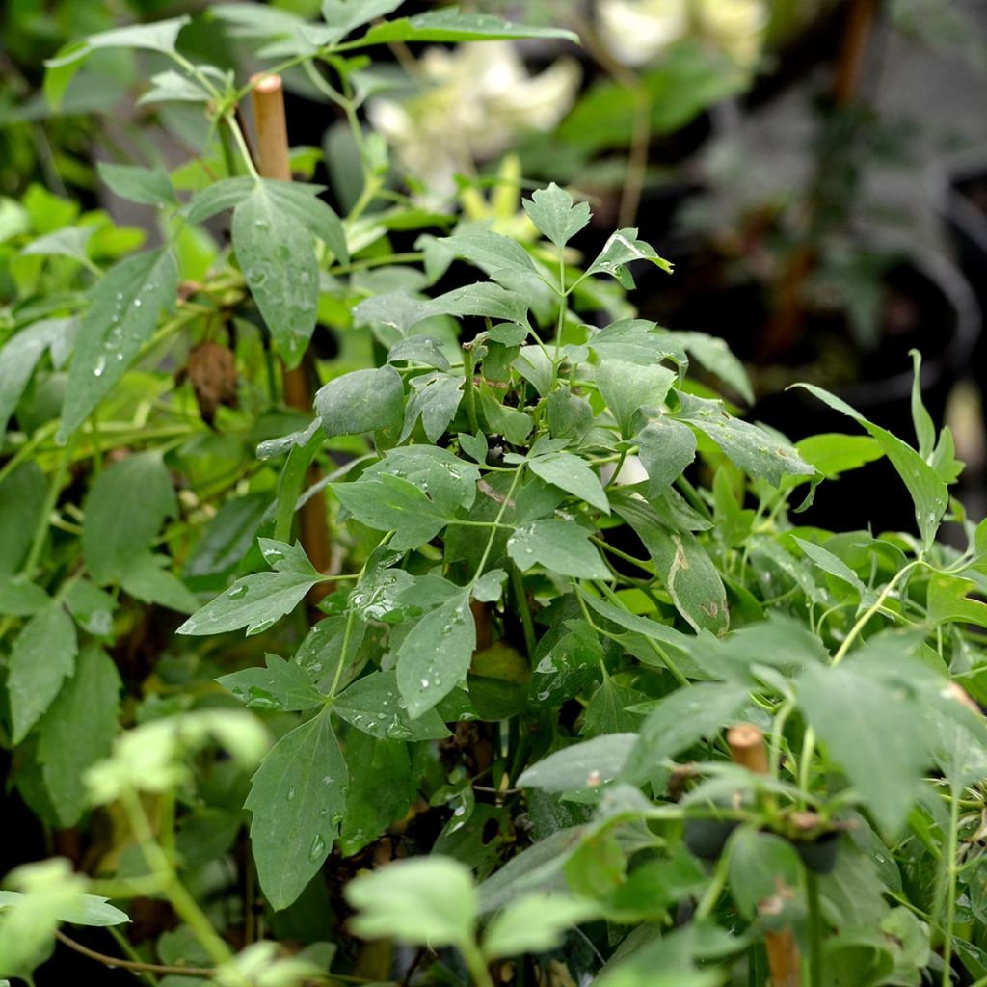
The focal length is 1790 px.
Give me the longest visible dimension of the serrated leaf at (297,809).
approx. 0.061 metres

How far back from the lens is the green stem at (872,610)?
approx. 0.552 metres

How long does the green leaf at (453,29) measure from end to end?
approx. 0.092 metres

